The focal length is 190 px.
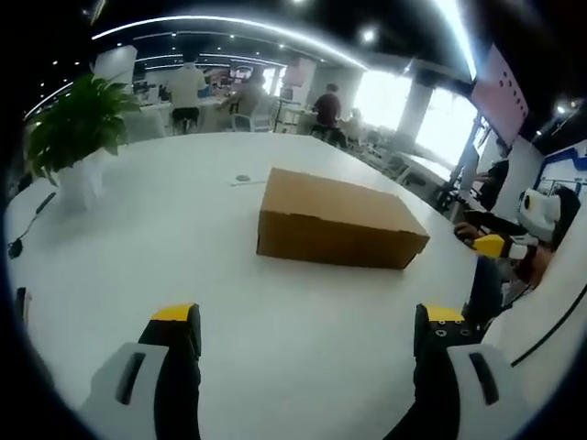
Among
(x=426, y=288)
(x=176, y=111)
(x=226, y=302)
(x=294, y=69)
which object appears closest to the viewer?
(x=226, y=302)

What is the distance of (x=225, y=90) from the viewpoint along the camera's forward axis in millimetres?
2690

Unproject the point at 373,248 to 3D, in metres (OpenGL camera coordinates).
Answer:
(0.116, -0.042, -0.308)

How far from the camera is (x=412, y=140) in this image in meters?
3.500

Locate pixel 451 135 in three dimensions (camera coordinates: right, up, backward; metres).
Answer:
(3.101, 1.858, -2.871)

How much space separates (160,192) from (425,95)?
4837mm

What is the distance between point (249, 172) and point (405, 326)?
539 millimetres

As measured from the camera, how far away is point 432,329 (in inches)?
2.47

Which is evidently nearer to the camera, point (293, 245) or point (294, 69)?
point (293, 245)

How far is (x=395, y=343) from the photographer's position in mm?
221

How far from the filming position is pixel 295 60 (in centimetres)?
407.0

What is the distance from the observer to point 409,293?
0.306 m

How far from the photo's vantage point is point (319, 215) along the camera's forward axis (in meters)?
0.267

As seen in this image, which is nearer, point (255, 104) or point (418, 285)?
point (418, 285)

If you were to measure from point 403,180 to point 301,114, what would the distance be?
8.433 ft

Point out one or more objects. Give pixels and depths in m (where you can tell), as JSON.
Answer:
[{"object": "brown cardboard shoe box", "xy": [338, 222], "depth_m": 0.268}, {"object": "thin cable", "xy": [27, 225]}, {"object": "potted green plant", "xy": [77, 129]}, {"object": "white table", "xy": [164, 239], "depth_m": 0.272}]

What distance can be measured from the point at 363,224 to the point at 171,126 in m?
3.050

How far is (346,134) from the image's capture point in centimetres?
380.7
